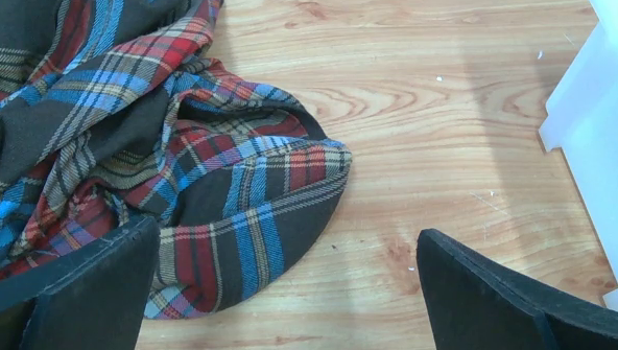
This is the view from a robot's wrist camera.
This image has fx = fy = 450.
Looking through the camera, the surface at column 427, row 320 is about 0.202 m away.
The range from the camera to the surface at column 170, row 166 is 0.212 m.
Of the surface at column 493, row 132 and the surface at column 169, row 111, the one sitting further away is the surface at column 493, row 132.
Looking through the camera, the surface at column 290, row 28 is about 0.296 m away.
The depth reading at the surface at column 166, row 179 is 0.209 m.
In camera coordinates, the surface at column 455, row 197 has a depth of 0.231 m.
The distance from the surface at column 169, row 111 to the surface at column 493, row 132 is 0.171 m.
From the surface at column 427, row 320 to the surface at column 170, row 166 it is 0.137 m.
